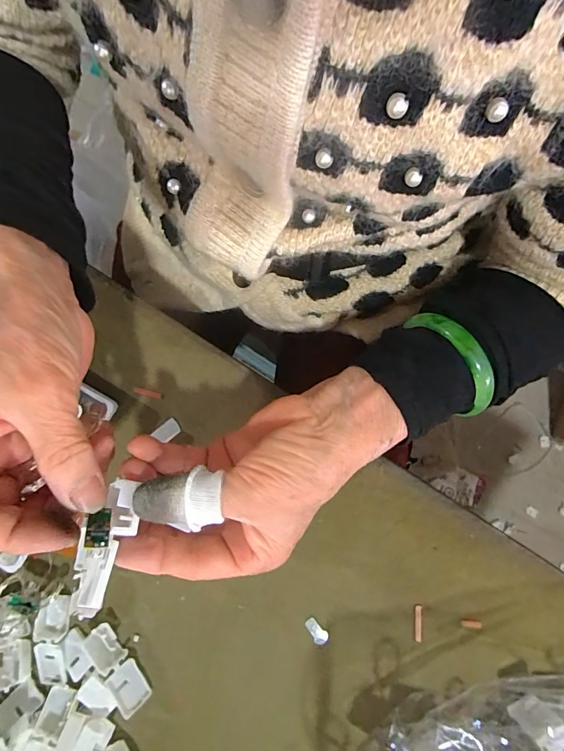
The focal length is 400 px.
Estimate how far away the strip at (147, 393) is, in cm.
28.8
